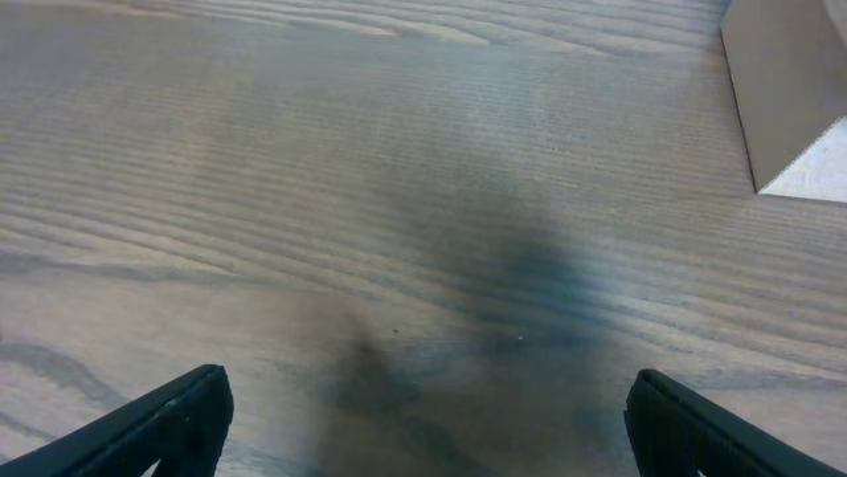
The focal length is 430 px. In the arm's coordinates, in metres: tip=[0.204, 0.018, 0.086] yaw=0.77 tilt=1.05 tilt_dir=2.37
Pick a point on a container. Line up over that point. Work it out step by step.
Container: pixel (788, 92)
Spot straight below the gripper: (438, 455)
Gap right in the image ~ 0.178 m
Gap up in the image ~ 0.155 m
Image right, in the arm's axes = (cos(yaw), sin(yaw)) = (cos(0.77), sin(0.77)) = (0.718, 0.696)
Image up, in the arm's axes = (-sin(yaw), cos(yaw)) = (-0.696, 0.718)
Move = gap right * image right + gap up * image up = 0.178 * (0.718, 0.696) + 0.155 * (-0.696, 0.718) = (0.020, 0.235) m
Goal = tip + move = (0.204, 0.018) + (0.020, 0.235) = (0.224, 0.253) m
Length of the move = sqrt(0.020**2 + 0.235**2) = 0.236 m
Lined up before moving (within 0.02 m)? 0.236 >= 0.02, so no
